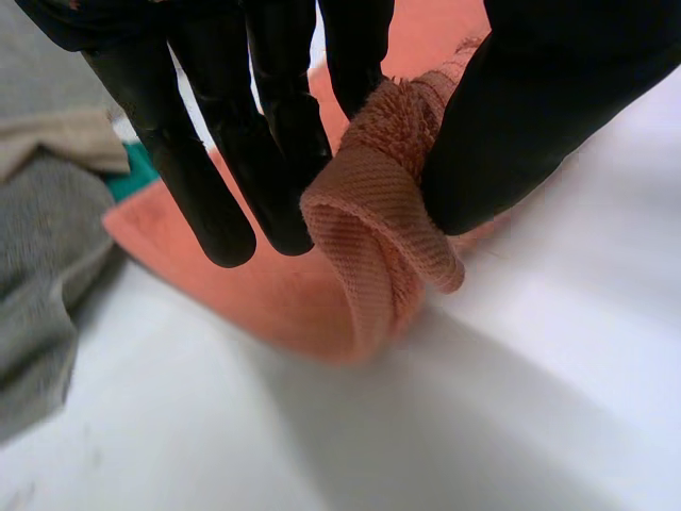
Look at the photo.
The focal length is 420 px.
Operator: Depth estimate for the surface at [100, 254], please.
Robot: Somewhere near 29 centimetres.
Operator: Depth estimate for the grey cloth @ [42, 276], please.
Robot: Somewhere near 26 centimetres.
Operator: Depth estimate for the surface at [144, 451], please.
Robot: Somewhere near 20 centimetres.
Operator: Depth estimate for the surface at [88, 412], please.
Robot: Somewhere near 23 centimetres.
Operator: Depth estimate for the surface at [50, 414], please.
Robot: Somewhere near 24 centimetres.
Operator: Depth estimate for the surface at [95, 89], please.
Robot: Somewhere near 64 centimetres.
